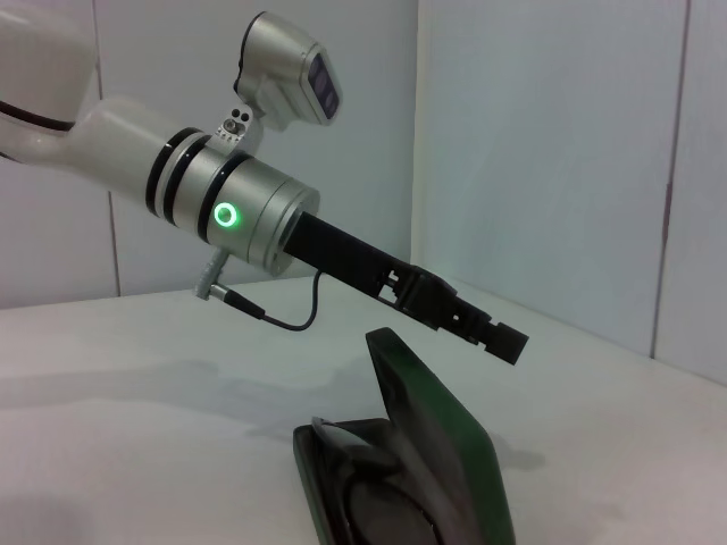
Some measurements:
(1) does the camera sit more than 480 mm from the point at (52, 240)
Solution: yes
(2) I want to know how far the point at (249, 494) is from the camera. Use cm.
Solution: 39.8 cm
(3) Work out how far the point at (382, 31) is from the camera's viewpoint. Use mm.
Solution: 829 mm
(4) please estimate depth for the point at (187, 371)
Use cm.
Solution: 57.5 cm
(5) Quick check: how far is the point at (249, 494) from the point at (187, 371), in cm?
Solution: 20.0 cm
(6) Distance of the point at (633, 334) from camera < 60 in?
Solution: yes
